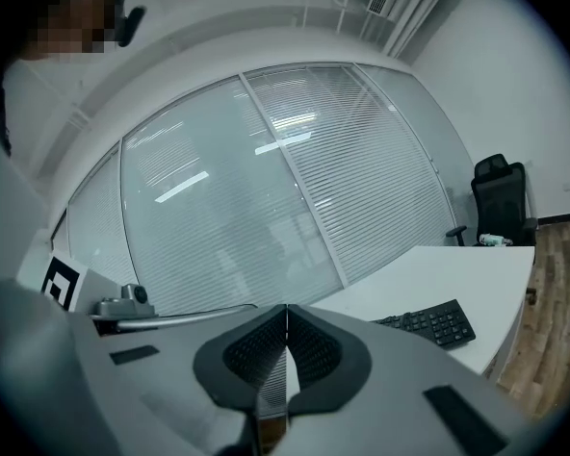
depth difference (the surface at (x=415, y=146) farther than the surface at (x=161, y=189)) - 11.3 centimetres
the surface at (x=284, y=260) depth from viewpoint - 65.0 centimetres
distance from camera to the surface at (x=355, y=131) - 75.5 centimetres
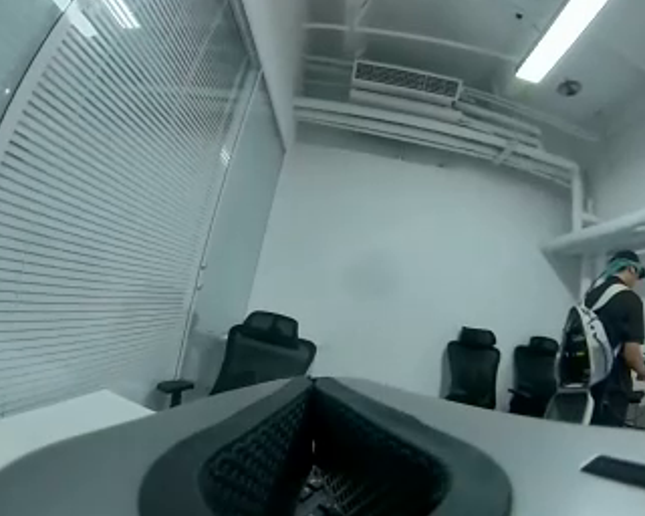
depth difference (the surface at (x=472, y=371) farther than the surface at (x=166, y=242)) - 131.2 centimetres
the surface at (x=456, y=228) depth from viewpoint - 266.3 centimetres
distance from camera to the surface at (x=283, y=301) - 254.9 centimetres
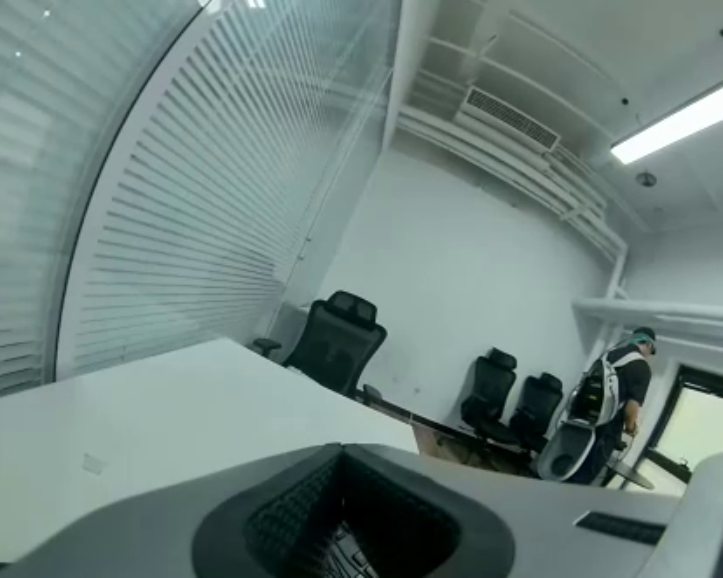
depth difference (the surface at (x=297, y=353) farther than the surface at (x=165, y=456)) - 121.2 centimetres
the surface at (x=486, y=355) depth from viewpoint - 256.9 centimetres
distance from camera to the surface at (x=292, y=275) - 132.8 centimetres
